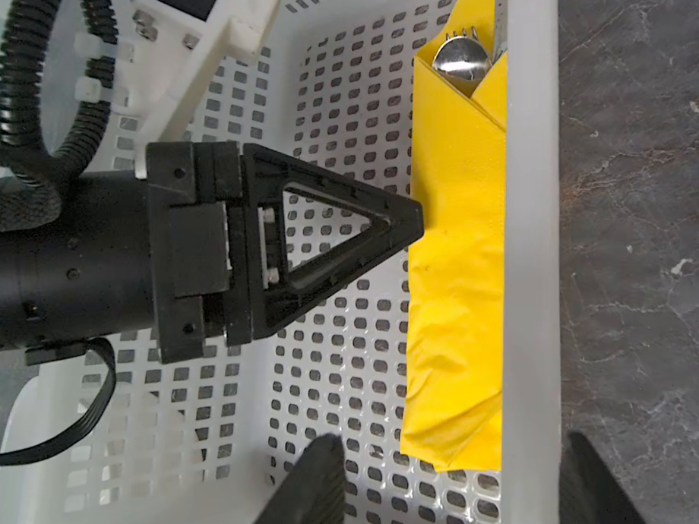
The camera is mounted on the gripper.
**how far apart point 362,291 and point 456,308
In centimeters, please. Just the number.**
7.8

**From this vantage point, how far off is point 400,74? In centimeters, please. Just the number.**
27.9

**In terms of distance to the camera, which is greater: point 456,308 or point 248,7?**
point 456,308

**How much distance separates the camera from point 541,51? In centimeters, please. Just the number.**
11.7

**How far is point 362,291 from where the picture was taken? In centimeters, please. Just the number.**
29.4

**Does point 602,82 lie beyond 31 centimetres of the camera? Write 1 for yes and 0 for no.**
0

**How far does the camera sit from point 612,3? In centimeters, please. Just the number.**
19.9

